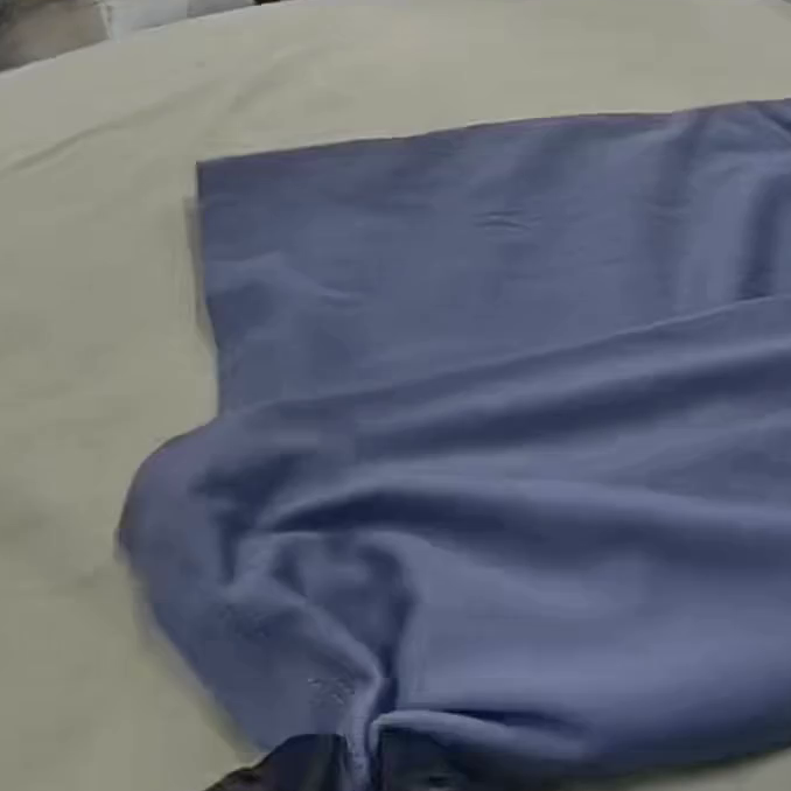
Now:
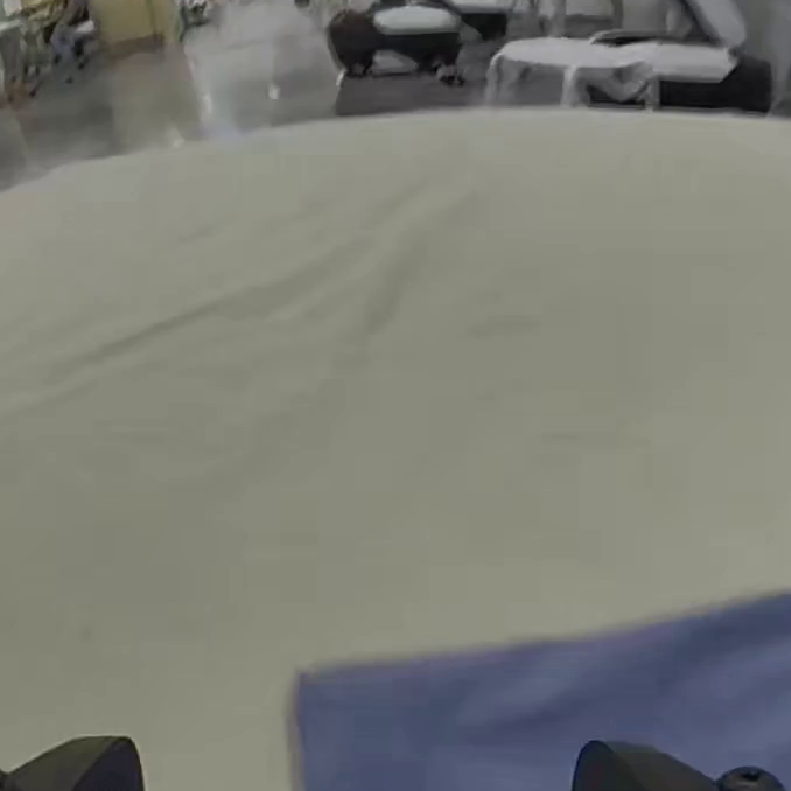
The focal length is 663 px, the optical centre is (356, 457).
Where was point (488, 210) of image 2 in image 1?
[354, 39]
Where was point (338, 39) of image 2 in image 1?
out of view
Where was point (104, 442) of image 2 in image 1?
[27, 199]
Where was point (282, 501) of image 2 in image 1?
[165, 195]
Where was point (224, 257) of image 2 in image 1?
[127, 92]
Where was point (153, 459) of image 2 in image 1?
[65, 197]
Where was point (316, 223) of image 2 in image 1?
[206, 63]
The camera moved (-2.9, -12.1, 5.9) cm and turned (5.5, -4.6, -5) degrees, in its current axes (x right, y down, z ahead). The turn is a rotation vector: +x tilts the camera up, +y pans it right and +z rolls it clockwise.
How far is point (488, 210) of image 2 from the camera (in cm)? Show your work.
Match in image 1: (354, 39)
Lens distortion: too large to triangulate
Depth by eye ~ 45.9 cm
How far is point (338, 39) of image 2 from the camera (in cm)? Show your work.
Match in image 1: out of view, so can't triangulate
Depth by eye ~ 312.3 cm
